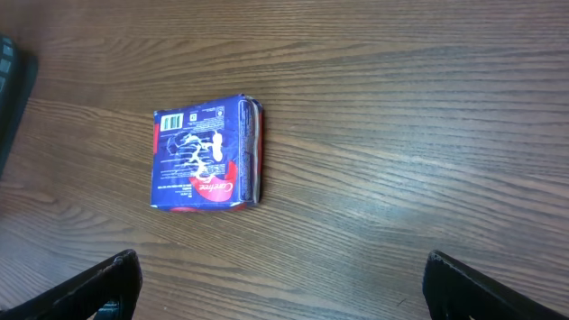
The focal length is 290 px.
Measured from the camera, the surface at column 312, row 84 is 0.349 m away.
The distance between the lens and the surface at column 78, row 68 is 0.512 m.
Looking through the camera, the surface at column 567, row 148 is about 0.255 m away.
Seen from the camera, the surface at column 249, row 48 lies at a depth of 0.389 m.
